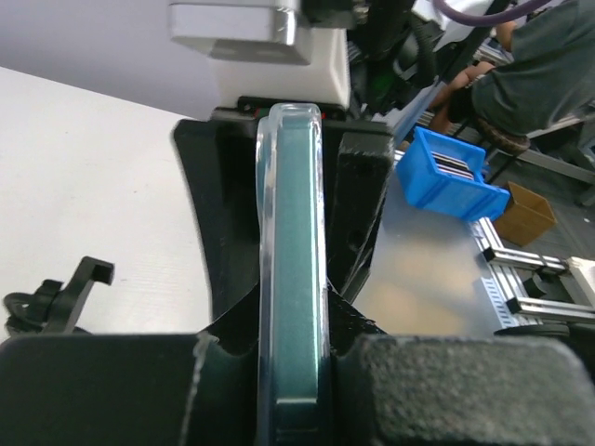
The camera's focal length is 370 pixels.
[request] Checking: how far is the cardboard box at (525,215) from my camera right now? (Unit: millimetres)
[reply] ~2314 mm.
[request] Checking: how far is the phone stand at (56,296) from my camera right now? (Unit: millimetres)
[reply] ~237 mm.
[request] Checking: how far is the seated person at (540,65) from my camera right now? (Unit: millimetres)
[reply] ~1519 mm.
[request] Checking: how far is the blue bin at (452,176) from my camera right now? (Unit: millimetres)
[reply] ~759 mm.
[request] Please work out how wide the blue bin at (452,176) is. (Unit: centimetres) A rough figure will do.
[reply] ~26 cm.
